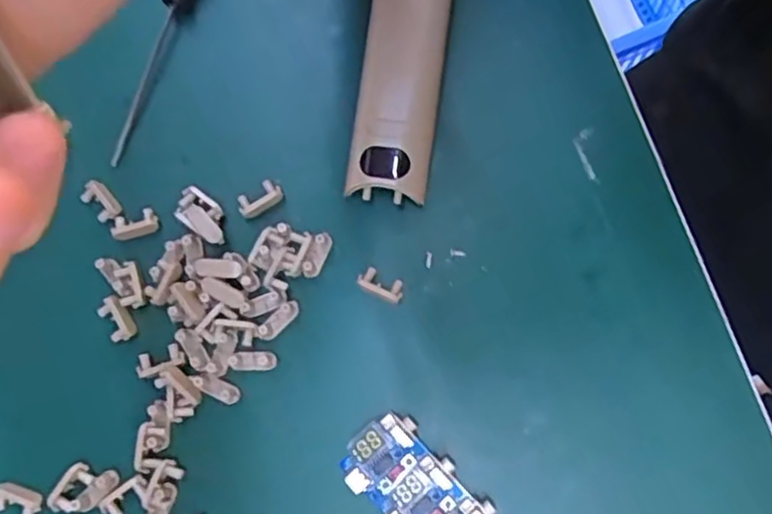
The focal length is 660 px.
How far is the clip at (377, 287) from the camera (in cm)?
27.1
